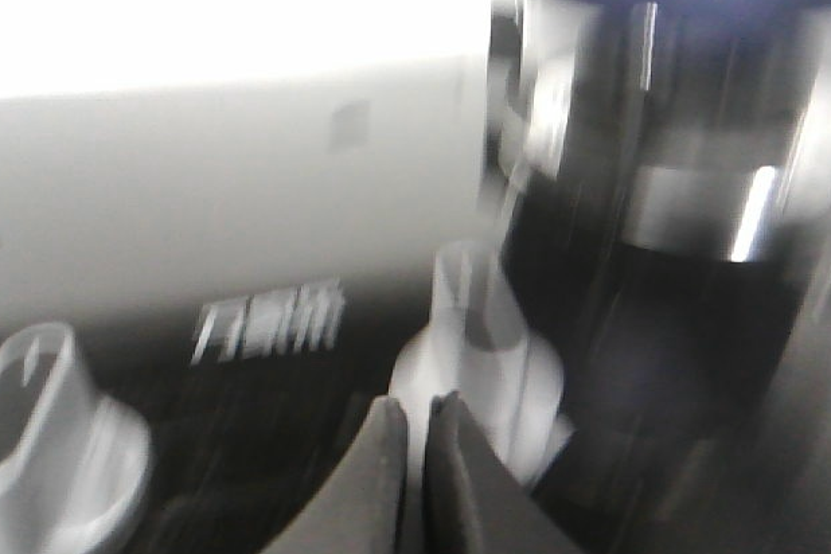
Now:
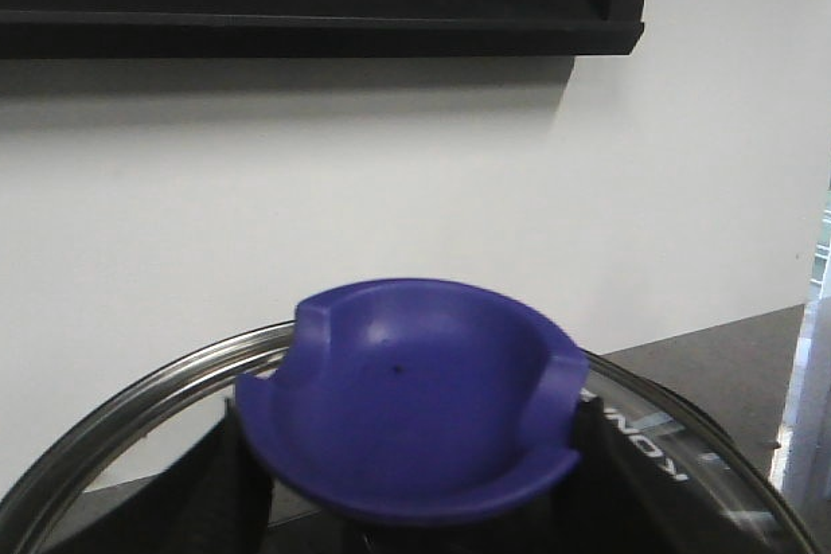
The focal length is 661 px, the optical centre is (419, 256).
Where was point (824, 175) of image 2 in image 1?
out of view
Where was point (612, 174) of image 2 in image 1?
out of view
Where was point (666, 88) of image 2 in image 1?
out of view
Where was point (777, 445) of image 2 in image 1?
out of view
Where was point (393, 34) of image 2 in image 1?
out of view
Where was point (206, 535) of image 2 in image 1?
on the gripper
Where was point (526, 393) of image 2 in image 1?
moved
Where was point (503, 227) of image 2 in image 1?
out of view
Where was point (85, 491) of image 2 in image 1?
on the gripper
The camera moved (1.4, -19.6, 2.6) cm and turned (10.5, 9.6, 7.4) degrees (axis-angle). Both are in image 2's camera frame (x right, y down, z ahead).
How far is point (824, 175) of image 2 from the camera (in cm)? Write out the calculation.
Same point in image 1: out of view, so can't triangulate
Depth ≈ 75.3 cm
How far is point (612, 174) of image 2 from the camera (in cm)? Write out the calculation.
Same point in image 1: out of view, so can't triangulate
Depth ≈ 61.5 cm
